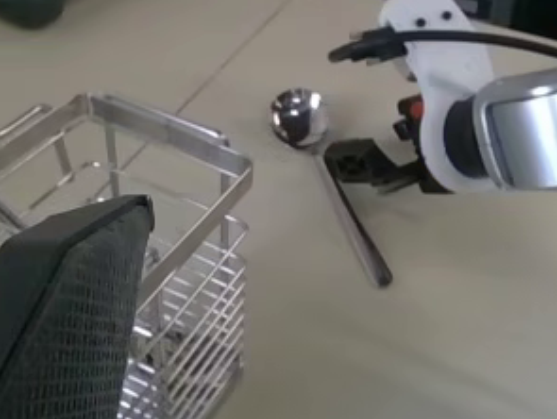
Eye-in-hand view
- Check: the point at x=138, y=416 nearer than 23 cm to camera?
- no
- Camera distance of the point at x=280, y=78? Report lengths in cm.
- roughly 57.9 cm
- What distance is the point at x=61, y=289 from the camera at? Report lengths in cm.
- roughly 7.3 cm
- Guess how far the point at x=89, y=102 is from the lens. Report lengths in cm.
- roughly 30.4 cm
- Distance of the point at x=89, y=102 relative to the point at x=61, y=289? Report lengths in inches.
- roughly 9.6 in
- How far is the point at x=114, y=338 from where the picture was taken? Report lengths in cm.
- roughly 8.9 cm
